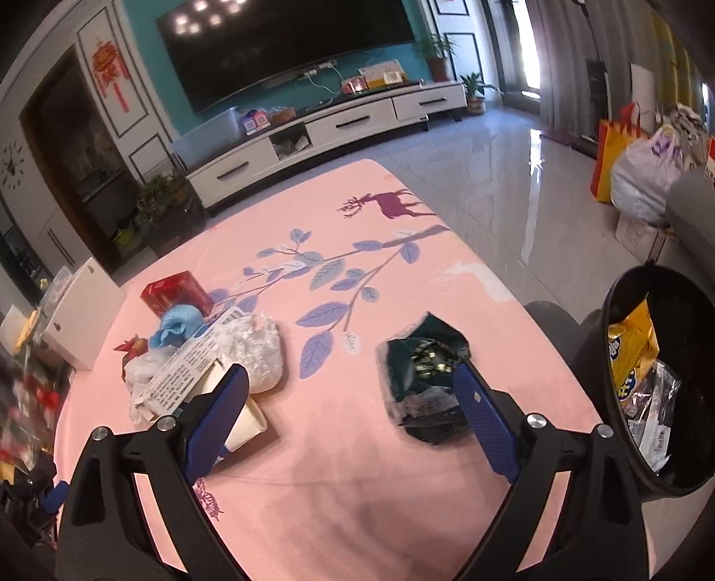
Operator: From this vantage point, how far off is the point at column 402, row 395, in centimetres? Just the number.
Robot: 11.9
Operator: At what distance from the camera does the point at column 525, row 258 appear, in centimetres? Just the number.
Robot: 74.1
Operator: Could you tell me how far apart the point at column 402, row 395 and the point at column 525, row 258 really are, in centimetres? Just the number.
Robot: 82.0
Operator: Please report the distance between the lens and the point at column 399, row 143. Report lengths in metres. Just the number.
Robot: 1.653
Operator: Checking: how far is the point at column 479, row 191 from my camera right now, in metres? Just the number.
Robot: 1.046
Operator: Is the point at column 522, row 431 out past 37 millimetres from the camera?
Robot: yep
